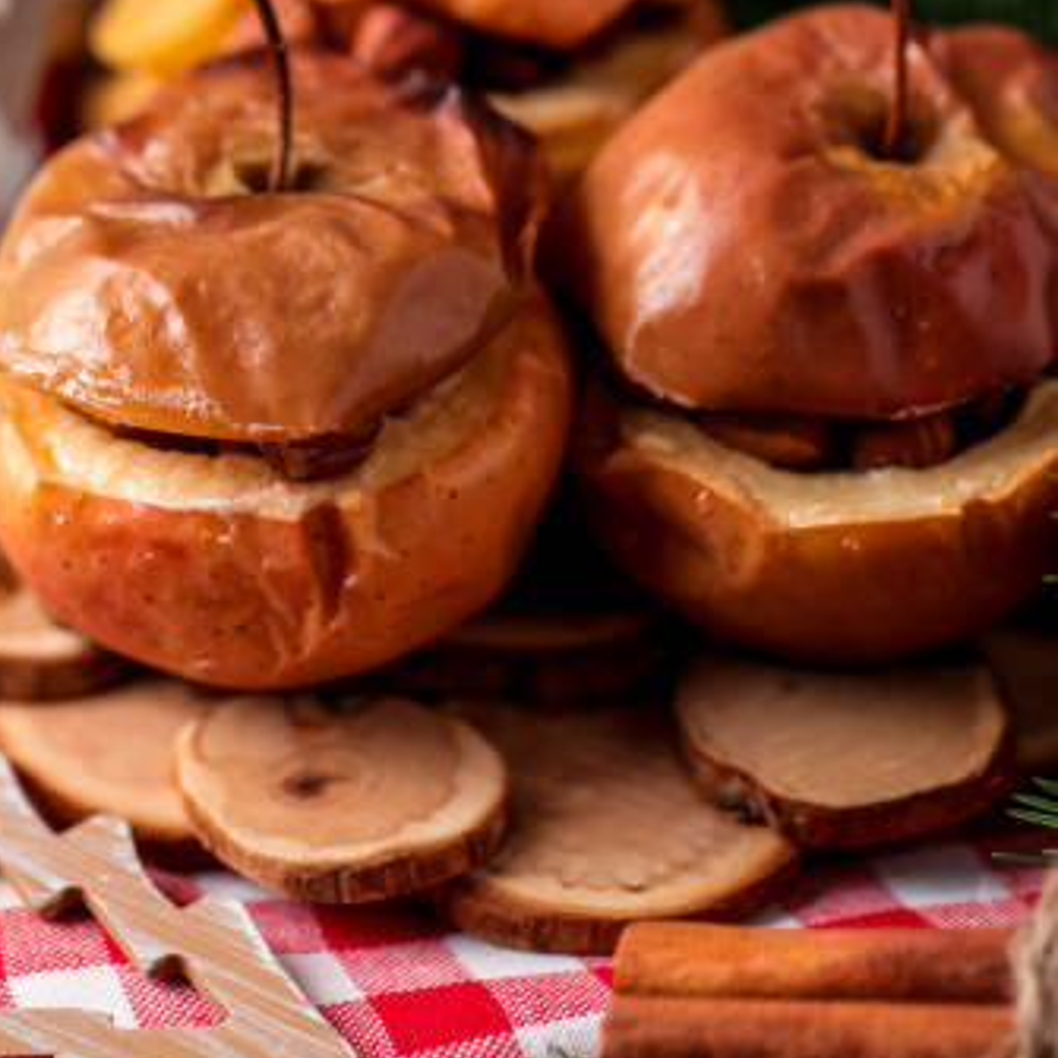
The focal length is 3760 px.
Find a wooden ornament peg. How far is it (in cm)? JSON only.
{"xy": [23, 1040], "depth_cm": 40.5}
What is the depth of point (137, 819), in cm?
43.6
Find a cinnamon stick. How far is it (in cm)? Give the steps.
Pixel: (816, 961)
Edge pixels: (617, 958), (1009, 967)
Apparent size = √((1009 - 617)² + (967 - 958)²) = 392 px
Physical size ≈ 4.2 cm
Distance = focal length × physical size / apparent size = 3760 × 4.2 / 392 = 40.3 cm
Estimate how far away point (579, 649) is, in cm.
45.2
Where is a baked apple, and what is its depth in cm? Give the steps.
Pixel: (266, 371)
Edge pixels: (77, 623), (475, 99)
Apparent size = √((475 - 77)² + (623 - 99)²) = 658 px
Physical size ≈ 7.5 cm
Distance = focal length × physical size / apparent size = 3760 × 7.5 / 658 = 42.9 cm
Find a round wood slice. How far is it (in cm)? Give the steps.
Pixel: (604, 832)
Edge pixels: (510, 819), (797, 860)
Apparent size = √((797 - 510)² + (860 - 819)²) = 290 px
Physical size ≈ 3.3 cm
Distance = focal length × physical size / apparent size = 3760 × 3.3 / 290 = 42.8 cm
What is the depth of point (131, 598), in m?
0.427
